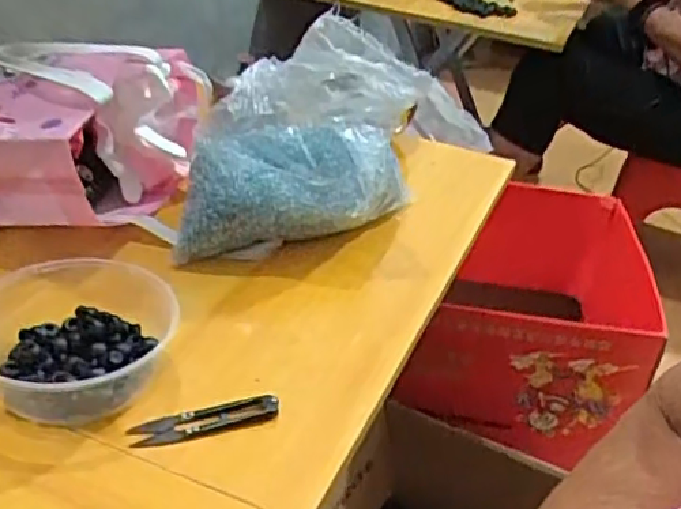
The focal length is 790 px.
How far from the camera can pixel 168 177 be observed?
82.9cm

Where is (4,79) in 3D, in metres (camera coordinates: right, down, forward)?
(-0.294, -0.153, 0.694)

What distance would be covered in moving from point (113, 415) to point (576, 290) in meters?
0.925

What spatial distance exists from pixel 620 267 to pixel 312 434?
2.843 feet

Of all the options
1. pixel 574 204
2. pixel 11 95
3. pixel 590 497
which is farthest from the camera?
pixel 574 204

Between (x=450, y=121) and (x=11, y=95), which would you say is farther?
(x=450, y=121)

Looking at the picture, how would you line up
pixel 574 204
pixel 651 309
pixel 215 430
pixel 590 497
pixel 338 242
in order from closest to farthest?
1. pixel 590 497
2. pixel 215 430
3. pixel 338 242
4. pixel 574 204
5. pixel 651 309

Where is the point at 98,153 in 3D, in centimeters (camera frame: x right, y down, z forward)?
(-23.2, -9.7, 76.0)

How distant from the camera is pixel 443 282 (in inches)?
28.56

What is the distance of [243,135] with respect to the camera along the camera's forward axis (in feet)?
2.337

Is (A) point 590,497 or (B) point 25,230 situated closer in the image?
(A) point 590,497

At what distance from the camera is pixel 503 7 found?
1.522m

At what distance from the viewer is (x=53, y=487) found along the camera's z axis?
496 millimetres

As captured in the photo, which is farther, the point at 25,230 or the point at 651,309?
the point at 651,309

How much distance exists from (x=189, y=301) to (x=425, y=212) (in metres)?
0.294

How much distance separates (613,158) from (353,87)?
155.5 cm

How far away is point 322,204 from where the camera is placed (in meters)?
0.698

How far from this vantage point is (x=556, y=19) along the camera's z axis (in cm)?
144.1

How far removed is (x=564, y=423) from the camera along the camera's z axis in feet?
3.316

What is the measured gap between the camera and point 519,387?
988mm

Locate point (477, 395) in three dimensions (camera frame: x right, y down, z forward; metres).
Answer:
(0.173, 0.178, 0.998)

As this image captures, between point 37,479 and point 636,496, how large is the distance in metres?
0.364

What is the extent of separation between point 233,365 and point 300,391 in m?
0.059
